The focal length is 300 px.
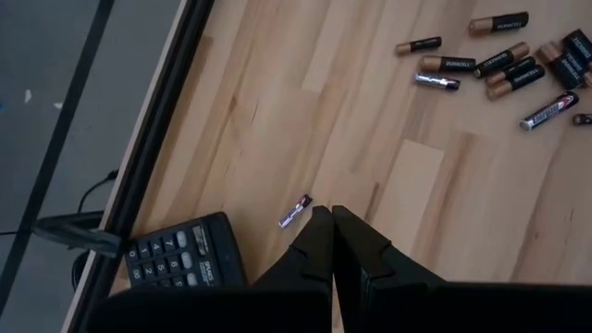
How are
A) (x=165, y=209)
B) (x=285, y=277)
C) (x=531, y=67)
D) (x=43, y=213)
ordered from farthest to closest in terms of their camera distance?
(x=43, y=213) → (x=165, y=209) → (x=531, y=67) → (x=285, y=277)

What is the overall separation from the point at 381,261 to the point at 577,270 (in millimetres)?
325

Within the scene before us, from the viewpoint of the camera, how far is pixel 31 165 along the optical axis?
1345 mm

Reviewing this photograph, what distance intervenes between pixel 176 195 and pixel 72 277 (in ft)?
4.40

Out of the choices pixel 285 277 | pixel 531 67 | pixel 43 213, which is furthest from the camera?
pixel 43 213

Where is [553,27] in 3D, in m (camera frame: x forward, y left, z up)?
(0.288, -0.249, 0.138)

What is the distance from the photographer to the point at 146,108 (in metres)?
0.33

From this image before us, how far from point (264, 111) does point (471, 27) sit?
225 millimetres

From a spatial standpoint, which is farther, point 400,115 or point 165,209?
point 165,209

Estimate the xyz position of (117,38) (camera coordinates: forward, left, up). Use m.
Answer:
(1.319, 0.805, 0.582)

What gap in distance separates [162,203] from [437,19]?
356mm

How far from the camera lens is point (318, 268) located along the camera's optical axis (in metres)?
0.06

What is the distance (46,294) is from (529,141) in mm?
1767

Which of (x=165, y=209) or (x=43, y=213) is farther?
(x=43, y=213)

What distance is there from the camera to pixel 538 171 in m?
0.28

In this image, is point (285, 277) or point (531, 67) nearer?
point (285, 277)

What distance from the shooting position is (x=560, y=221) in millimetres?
277

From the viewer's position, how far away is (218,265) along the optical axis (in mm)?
290

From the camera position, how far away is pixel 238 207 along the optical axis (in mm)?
325

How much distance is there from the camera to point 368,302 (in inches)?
2.42

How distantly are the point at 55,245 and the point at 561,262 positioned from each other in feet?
5.54

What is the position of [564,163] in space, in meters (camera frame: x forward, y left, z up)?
(0.279, -0.252, 0.005)

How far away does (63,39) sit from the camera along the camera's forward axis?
136.1 cm
